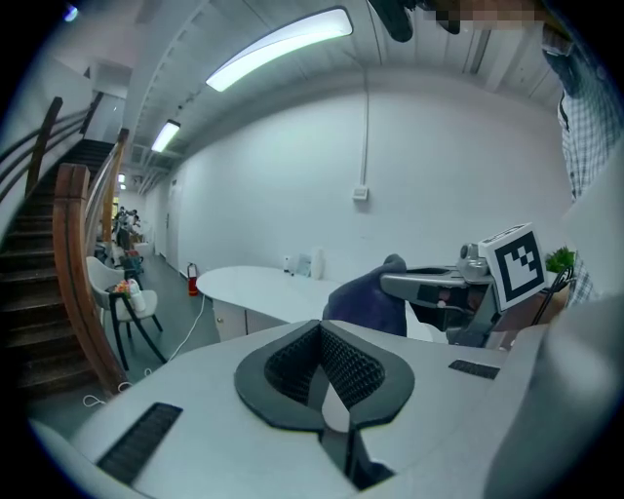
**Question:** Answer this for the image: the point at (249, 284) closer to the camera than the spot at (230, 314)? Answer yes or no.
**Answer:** No.

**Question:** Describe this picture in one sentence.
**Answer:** A fisheye view from a gripper shows a white-walled room with a wooden staircase on the left, a white table by the wall, and a second gripper-like device with a square black-and-white marker on the right.

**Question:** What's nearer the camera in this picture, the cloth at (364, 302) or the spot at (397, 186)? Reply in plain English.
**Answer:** Looking at the cloth at (364, 302) and the spot at (397, 186), the camera sits closer to the cloth at (364, 302).

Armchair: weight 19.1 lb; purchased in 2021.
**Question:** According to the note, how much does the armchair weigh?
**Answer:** 19.1 lb

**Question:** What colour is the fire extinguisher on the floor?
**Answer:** The fire extinguisher is red.

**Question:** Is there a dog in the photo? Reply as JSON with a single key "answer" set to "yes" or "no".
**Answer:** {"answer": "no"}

